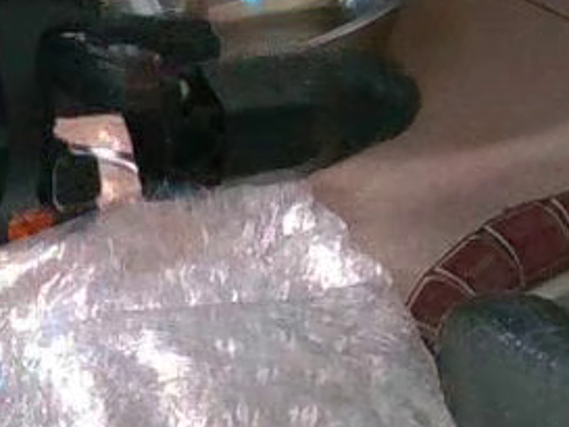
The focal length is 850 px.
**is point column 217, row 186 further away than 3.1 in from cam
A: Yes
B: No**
A

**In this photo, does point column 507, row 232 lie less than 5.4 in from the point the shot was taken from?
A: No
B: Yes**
A

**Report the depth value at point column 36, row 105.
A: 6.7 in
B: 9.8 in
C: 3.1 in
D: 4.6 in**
A

